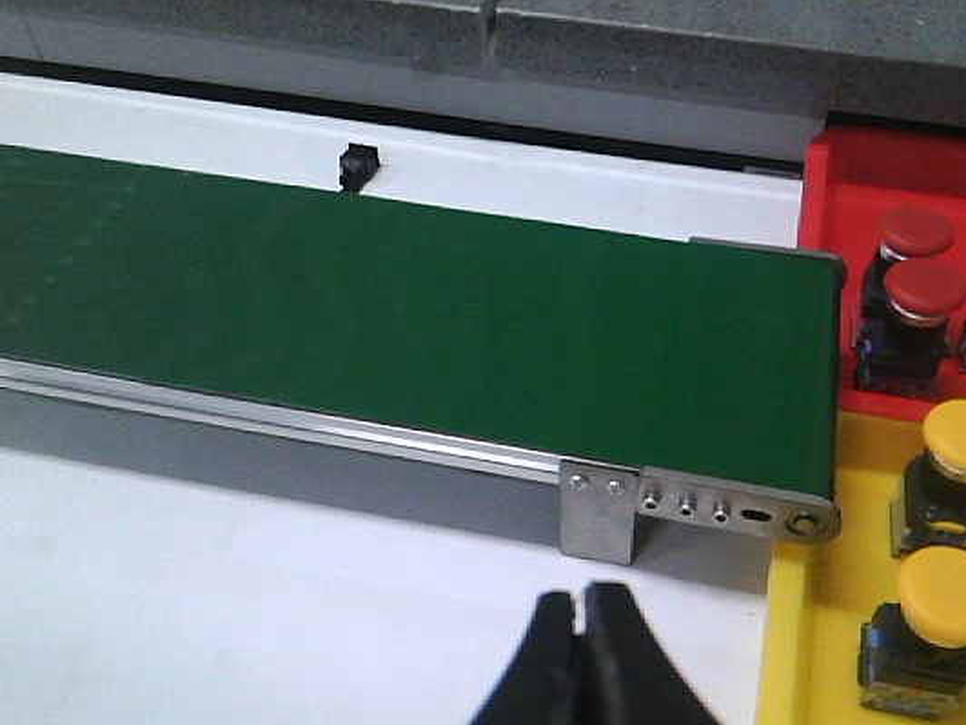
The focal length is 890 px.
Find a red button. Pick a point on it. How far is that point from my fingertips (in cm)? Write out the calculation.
Where the fingertips would meet: at (598, 658), depth: about 11.7 cm
Red button: at (914, 229), depth: about 44.9 cm
Forward = object depth - fingertip depth = 44.9 - 11.7 = 33.2 cm
Right of the fingertips: about 16.6 cm
Down from the fingertips: about -12.3 cm
Total distance = sqrt(forward^2 + right^2 + down^2) = sqrt(33.2^2 + 16.6^2 + (-12.3)^2) = 39.1 cm
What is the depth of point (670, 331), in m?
0.412
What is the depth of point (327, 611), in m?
0.396
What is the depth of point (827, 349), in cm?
40.5
